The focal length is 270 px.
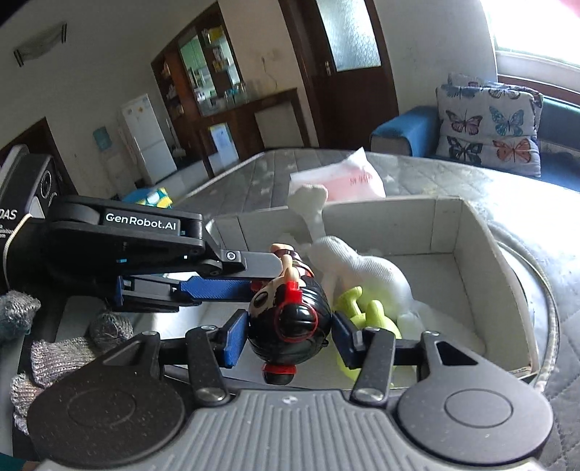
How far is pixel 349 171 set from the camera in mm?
327

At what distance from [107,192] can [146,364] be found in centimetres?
466.6

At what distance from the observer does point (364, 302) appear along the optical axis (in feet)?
0.61

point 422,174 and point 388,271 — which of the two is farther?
point 422,174

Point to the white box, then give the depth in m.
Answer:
(482, 232), 0.177 m

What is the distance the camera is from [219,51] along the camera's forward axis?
2.52 metres

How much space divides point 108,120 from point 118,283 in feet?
15.25

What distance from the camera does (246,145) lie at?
281.4 cm

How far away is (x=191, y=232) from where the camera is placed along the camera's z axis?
0.12 metres

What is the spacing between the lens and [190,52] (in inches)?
115.78

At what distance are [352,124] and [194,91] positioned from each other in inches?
107.15

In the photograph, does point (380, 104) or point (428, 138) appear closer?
point (428, 138)

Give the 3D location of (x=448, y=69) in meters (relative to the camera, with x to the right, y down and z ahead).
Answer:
(1.022, -1.169, 1.211)

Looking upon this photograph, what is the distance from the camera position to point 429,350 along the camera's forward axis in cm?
7.3

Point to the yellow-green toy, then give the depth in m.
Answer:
(366,315), 0.167 m

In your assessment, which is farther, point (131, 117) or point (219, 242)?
point (131, 117)

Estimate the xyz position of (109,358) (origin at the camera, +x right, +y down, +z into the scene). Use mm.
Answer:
(-56, 33, 65)

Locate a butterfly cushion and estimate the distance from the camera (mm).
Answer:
(489,123), 977 mm

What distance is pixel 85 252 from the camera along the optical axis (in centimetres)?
9.9

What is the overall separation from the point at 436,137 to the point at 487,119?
13.04 inches

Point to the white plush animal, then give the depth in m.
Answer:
(366,272), 0.195 m
